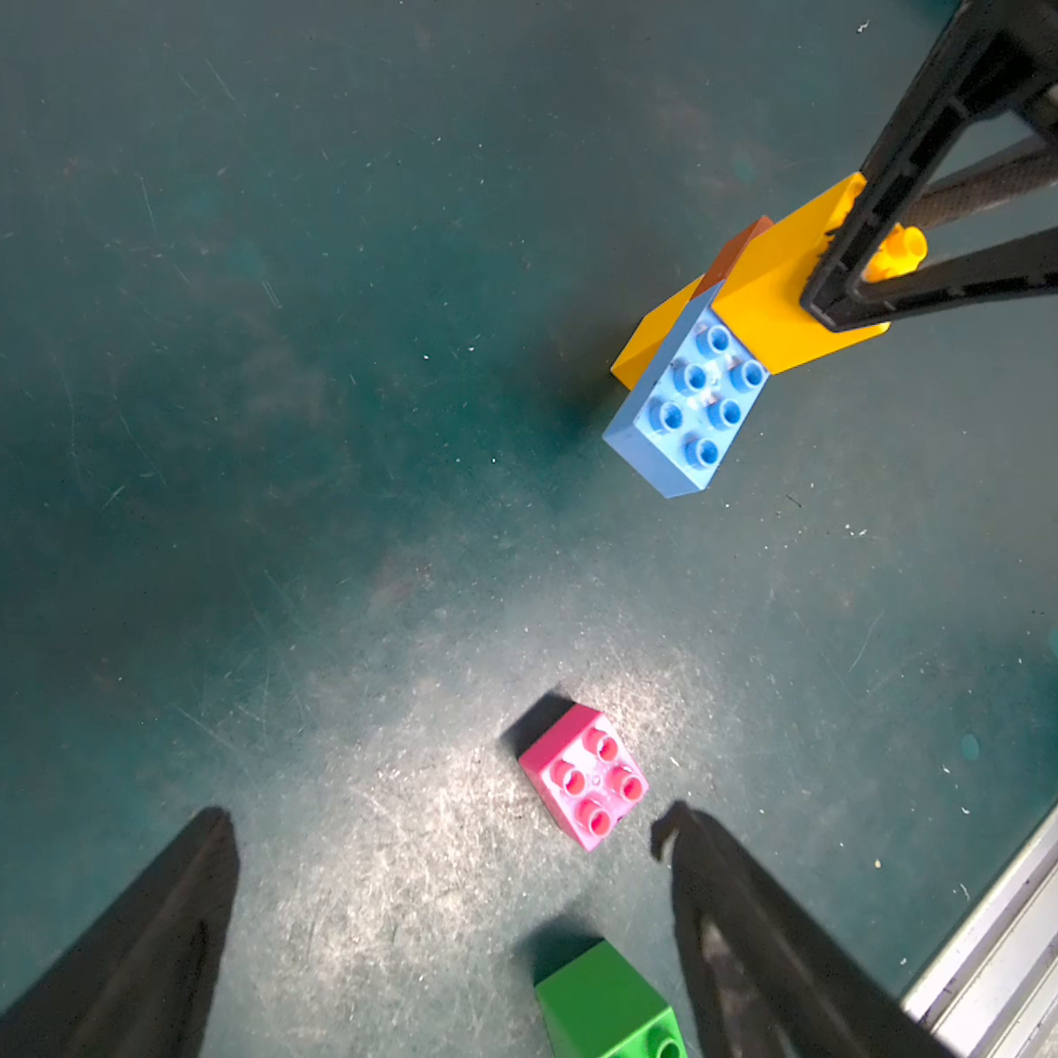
[request] Based on the photo, is the blue brick at column 680, row 420 too wide to grip with fingers that open to 1.8 cm?
[reply] yes
[request] what move in the camera's directions, left/right, up/down and forward/back, gets the blue brick at column 680, row 420 to where the green brick at column 609, row 1016 is?
[reply] left 2 cm; down 17 cm; forward 1 cm
